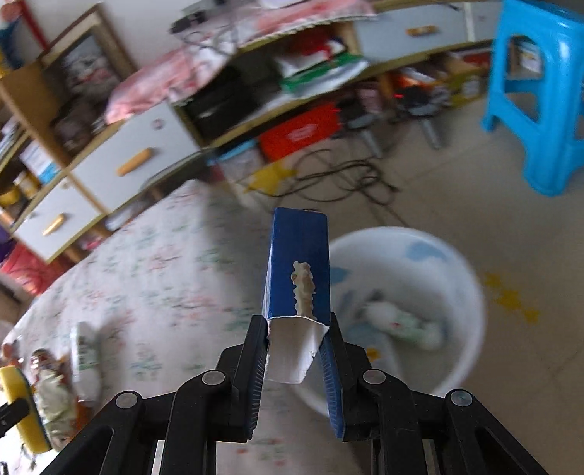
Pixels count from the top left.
**Question:** How far is the spot at (219, 131) from where the picture was taken, in mm?
**Answer:** 684 millimeters

**Question:** I'd like the distance from the camera to the spot at (241, 76). Give it in mm.
**Answer:** 603 millimeters

**Question:** How far away from the viewer does the spot at (193, 422) sit, in mm?
**Answer:** 51 millimeters

**Question:** Would you say the spot at (246, 448) is behind the spot at (122, 260), depth-wise, from the camera's view? Return a boolean.
**Answer:** false

**Question:** How far from the camera would you say the spot at (272, 307) is, in mm?
**Answer:** 97 millimeters

